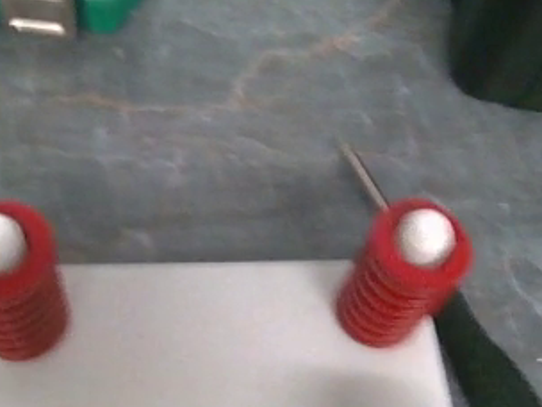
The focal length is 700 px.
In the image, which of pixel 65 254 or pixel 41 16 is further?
pixel 41 16

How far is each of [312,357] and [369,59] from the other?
0.532 ft

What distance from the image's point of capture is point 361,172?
0.293 m

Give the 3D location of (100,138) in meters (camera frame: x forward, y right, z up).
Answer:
(0.295, -0.073, 0.028)

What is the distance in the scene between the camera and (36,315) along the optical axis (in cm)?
20.2

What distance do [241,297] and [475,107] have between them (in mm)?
155

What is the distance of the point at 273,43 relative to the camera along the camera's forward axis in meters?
0.338

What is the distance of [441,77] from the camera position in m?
0.338

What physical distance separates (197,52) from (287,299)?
139 millimetres

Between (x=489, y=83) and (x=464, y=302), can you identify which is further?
(x=489, y=83)

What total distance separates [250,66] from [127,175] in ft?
0.276

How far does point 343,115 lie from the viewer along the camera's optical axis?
317 millimetres

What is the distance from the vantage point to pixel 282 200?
0.944ft

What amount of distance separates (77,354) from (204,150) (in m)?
0.106

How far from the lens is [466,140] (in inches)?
12.49

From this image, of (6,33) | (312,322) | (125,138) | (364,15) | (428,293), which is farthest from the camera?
(364,15)

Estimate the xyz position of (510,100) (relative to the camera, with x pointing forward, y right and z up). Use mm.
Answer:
(328, 111, 48)

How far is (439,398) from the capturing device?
23.4 cm

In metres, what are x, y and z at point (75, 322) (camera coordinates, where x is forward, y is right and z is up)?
(0.235, -0.067, -0.040)

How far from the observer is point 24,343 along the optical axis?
0.700ft

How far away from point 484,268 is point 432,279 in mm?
88

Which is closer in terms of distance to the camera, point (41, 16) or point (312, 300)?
point (312, 300)

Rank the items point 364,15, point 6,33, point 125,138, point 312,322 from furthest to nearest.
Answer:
1. point 364,15
2. point 6,33
3. point 125,138
4. point 312,322
